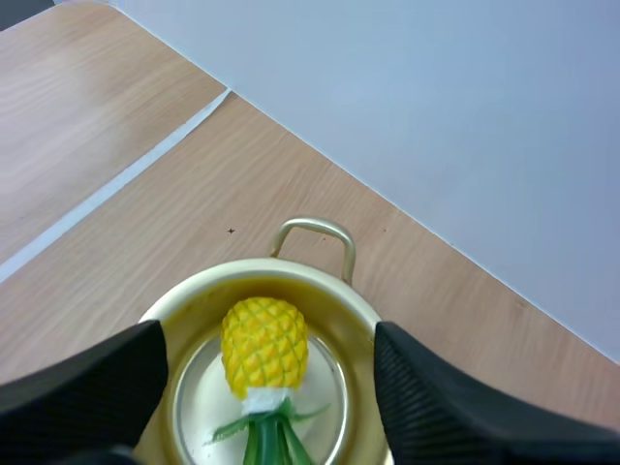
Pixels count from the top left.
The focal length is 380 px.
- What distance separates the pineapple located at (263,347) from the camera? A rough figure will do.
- roughly 0.22 metres
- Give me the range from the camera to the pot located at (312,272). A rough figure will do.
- roughly 0.23 metres
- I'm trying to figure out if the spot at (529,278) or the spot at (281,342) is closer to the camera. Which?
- the spot at (281,342)
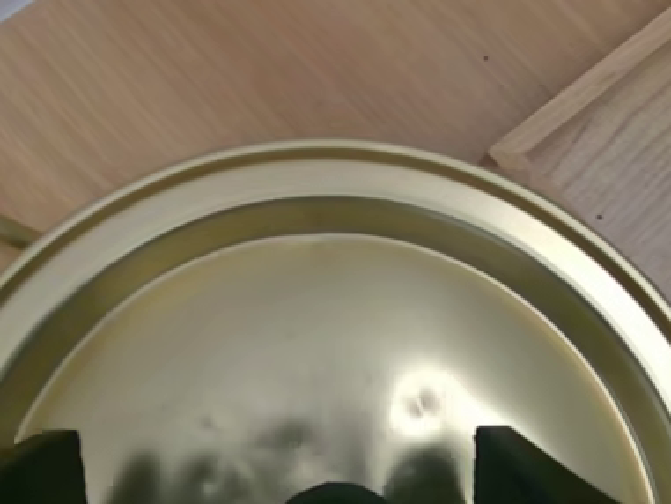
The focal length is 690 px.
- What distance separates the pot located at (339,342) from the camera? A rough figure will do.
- roughly 0.14 metres
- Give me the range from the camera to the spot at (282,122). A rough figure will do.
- roughly 0.23 metres
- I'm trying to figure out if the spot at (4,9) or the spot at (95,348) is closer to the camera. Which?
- the spot at (95,348)
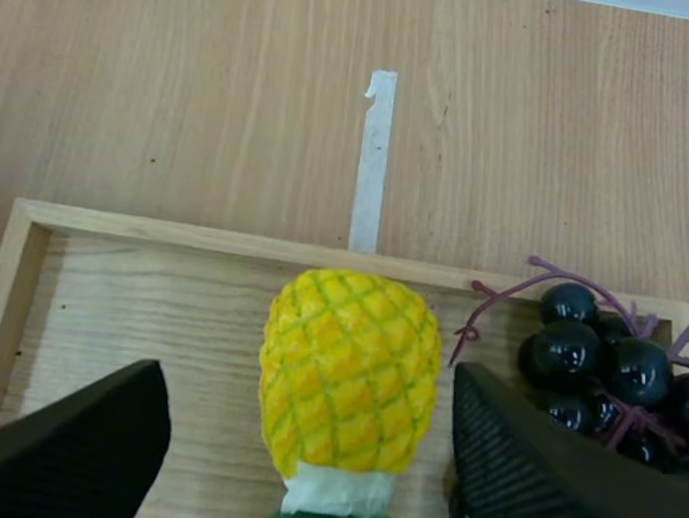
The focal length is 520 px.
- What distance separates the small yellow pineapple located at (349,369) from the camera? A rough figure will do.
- roughly 0.14 metres
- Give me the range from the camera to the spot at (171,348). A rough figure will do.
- roughly 0.20 metres
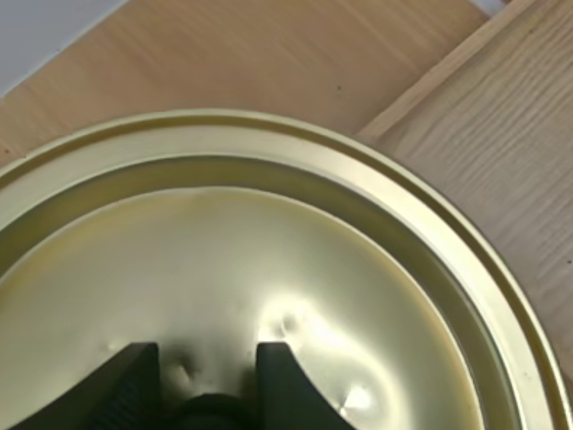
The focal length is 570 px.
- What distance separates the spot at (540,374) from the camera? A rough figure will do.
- roughly 0.14 metres
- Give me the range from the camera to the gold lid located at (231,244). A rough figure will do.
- roughly 0.15 metres
